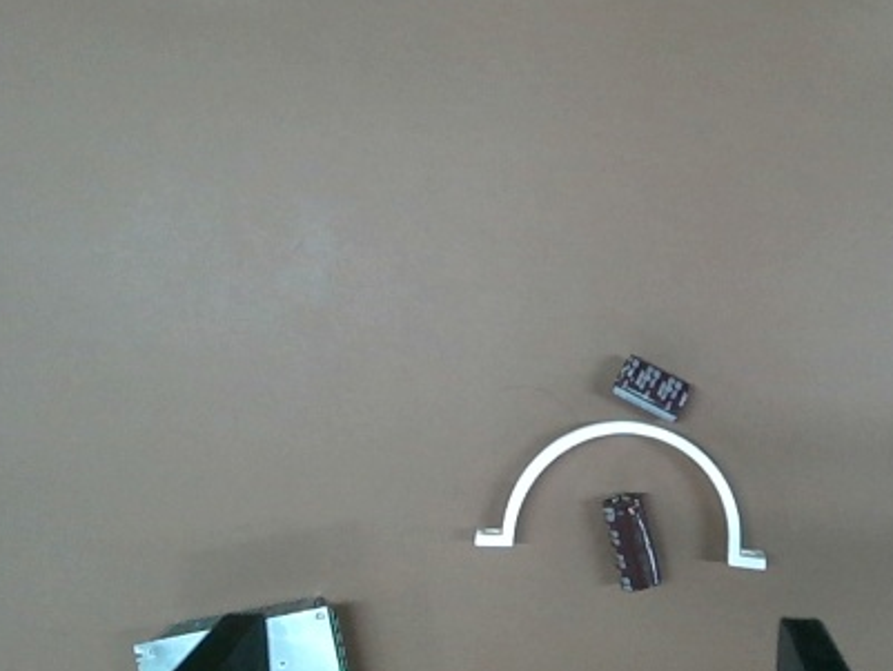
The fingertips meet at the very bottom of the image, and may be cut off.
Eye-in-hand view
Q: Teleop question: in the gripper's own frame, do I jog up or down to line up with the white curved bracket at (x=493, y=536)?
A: down
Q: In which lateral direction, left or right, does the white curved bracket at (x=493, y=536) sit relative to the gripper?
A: left
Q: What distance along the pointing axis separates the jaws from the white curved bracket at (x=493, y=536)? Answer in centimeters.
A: about 41.1cm
